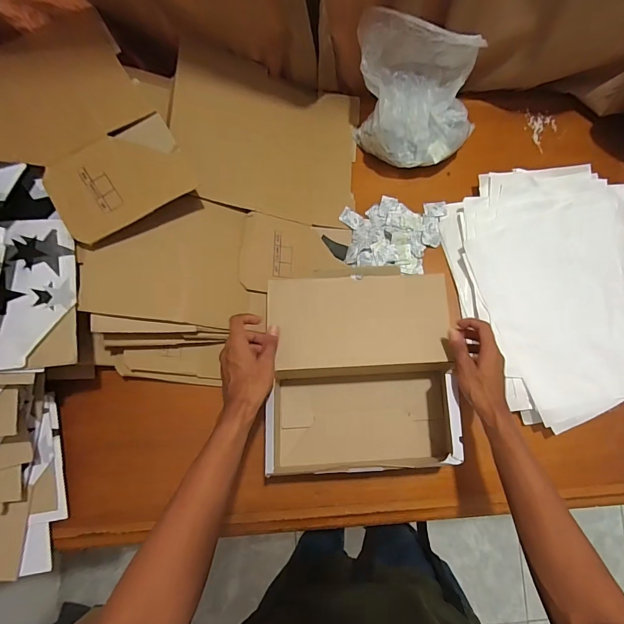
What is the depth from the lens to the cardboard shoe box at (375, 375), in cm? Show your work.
Opposite edges: (362, 274), (360, 473)
Actual size across the line of sight ≈ 32.5 cm
Size in the image = sqrt((362 - 360)^2 + (473 - 274)^2) = 199 px
Focal length ≈ 370 px
Distance = focal length * actual size / size in the image = 370 * 32.5 / 199 = 60.4 cm
